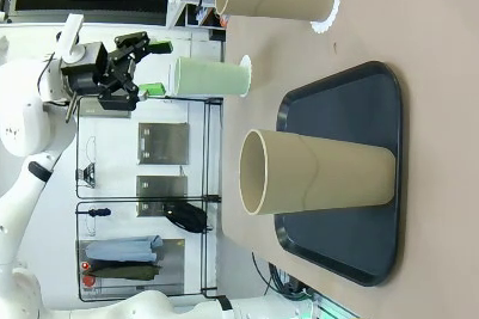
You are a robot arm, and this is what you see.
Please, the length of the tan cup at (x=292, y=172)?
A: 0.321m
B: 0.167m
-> B
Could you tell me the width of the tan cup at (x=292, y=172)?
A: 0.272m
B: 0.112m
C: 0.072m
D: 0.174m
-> C
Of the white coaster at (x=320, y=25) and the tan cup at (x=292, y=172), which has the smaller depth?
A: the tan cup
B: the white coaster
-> A
